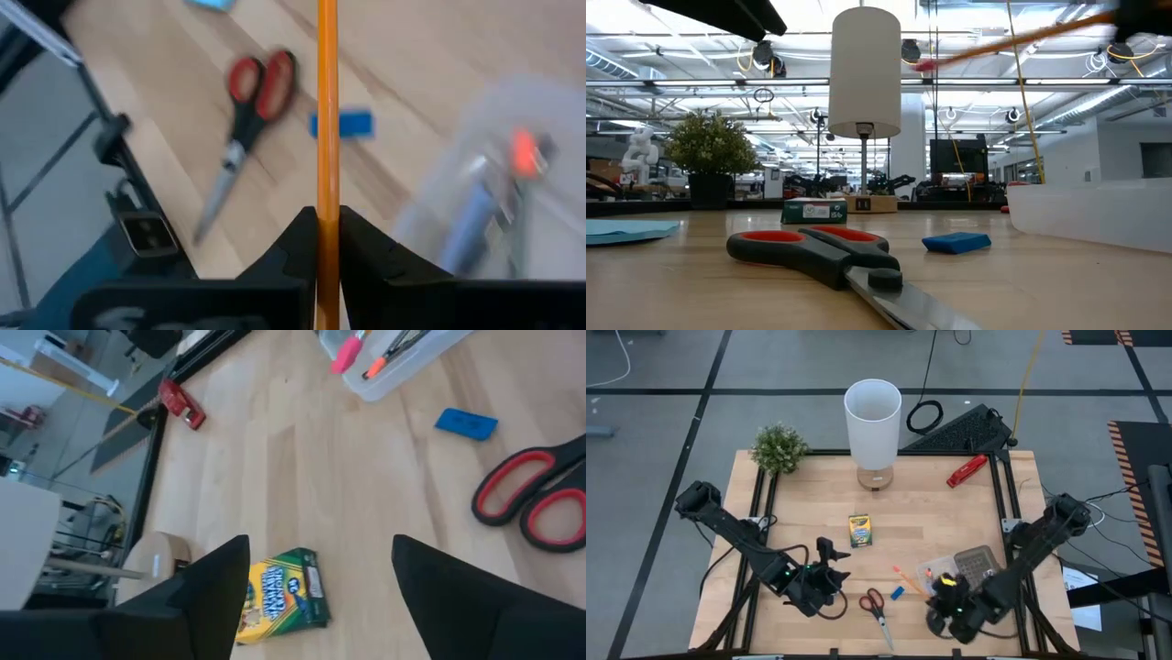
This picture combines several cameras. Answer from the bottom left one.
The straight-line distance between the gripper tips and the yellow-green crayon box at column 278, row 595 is 7.8 inches.
